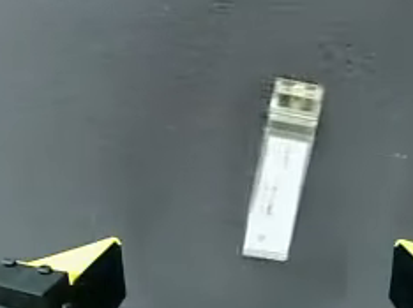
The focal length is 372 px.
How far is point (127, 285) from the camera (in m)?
0.12
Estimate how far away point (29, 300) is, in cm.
6.1
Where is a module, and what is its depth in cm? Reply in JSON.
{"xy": [281, 169], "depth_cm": 11.1}
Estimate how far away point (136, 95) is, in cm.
11.9
